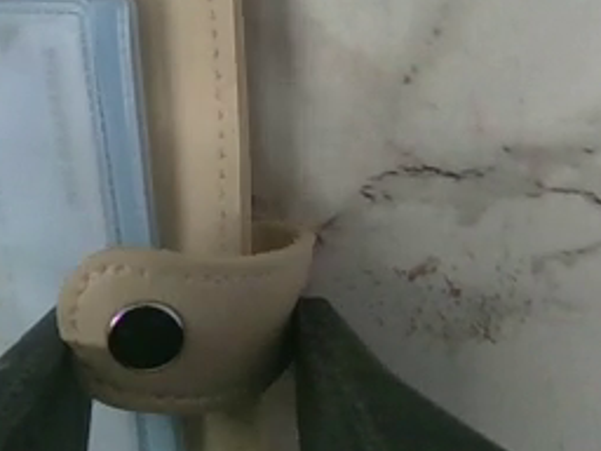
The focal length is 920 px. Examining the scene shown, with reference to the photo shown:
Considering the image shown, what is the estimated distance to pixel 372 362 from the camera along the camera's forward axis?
0.372ft

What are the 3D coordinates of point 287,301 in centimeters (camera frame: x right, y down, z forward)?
(-0.2, 1.1, 13.5)

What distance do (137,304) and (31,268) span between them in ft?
0.114

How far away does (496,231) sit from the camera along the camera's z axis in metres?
0.137

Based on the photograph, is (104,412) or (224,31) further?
(104,412)

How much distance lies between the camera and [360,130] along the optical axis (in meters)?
0.139

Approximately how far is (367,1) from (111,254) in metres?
0.051

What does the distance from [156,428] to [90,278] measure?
37 mm

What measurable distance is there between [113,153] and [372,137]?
0.039 metres

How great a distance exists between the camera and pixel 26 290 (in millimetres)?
155

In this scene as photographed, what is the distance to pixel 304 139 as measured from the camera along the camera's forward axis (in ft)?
0.468

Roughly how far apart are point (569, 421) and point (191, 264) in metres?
0.062

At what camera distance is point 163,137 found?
13.7cm

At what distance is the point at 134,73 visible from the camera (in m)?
0.133

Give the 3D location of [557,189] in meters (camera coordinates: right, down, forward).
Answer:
(0.036, -0.005, 0.132)

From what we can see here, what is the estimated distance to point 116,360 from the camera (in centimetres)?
12.9

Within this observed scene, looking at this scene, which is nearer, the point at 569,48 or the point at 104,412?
the point at 569,48

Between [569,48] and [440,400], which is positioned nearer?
[569,48]

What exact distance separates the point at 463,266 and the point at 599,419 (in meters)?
0.030

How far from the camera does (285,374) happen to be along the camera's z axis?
0.155 meters

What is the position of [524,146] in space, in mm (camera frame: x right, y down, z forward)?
(31, -11, 132)
